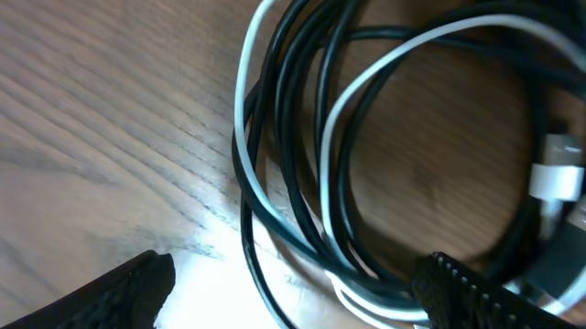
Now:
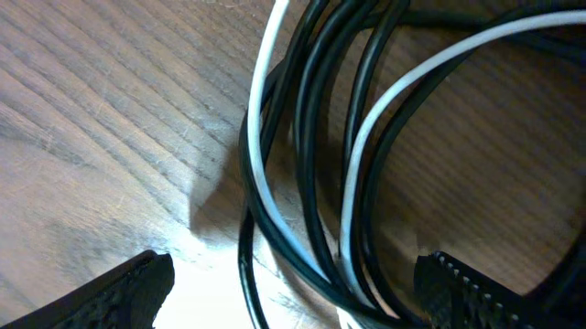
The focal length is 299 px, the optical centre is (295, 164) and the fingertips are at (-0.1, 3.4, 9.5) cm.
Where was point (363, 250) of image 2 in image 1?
[345, 226]
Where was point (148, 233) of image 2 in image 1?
[168, 234]
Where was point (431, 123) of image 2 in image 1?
[387, 115]
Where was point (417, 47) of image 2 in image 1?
[364, 56]
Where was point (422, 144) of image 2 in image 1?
[382, 134]
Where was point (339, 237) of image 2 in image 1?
[323, 218]
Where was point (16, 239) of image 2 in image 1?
[60, 252]
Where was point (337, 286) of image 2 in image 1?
[326, 258]
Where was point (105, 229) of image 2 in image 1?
[132, 235]
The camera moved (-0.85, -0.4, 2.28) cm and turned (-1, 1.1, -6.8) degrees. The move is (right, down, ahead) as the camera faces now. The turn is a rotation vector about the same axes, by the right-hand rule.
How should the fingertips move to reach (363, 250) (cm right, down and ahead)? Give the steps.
Match in image 1: (345, 226)
Lens distortion: small
With the camera's turn undone = (345, 226) rotated by (1, -1.1, 6.8) degrees = (332, 226)
Disparity in x = 332 - 363 = -31 px
Pixels from centre = 332 - 295 = 37 px
Depth = (focal length × move right - pixels from centre × move ahead) / disparity = (299 × (-0.85) - 37 × 2.28) / (-31) = (-254.15 - 84.36) / (-31) = -338.51 / (-31) = 10.9 cm
Right of the camera = (x - centre x) × depth / focal length = (363 - 295) × 10.9 / 299 = 2.5 cm
Down from the camera = (y - centre y) × depth / focal length = (250 - 164) × 10.9 / 299 = 3.1 cm
From the fingertips = (right, down, depth) - fingertips = (2.5, 3.1, 10.9) - (-0.1, 3.4, 9.5) = (2.6, -0.3, 1.4) cm
Would the fingertips close on that exact spot? maybe
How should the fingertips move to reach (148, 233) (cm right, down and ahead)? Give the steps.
Match in image 1: (168, 234)
Lens distortion: small
With the camera's turn undone = (168, 234) rotated by (1, -1.1, 6.8) degrees = (154, 213)
Disparity in y = 213 - 233 = -20 px
Pixels from centre = 213 - 164 = 49 px
Depth = (focal length × move down - pixels from centre × move ahead) / disparity = (299 × (-0.4) - 49 × 2.28) / (-20) = (-119.6 - 111.72) / (-20) = -231.32 / (-20) = 11.6 cm
Right of the camera = (x - centre x) × depth / focal length = (148 - 295) × 11.6 / 299 = -5.7 cm
Down from the camera = (y - centre y) × depth / focal length = (233 - 164) × 11.6 / 299 = 2.7 cm
From the fingertips = (right, down, depth) - fingertips = (-5.7, 2.7, 11.6) - (-0.1, 3.4, 9.5) = (-5.6, -0.7, 2.1) cm
Would the fingertips close on that exact spot? no
